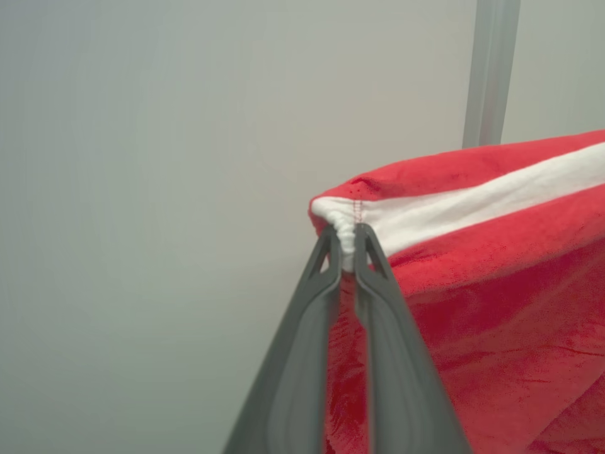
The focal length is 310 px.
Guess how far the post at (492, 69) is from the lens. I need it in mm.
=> 307 mm
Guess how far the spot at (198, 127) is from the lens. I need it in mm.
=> 277 mm
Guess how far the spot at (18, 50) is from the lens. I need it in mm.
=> 235 mm
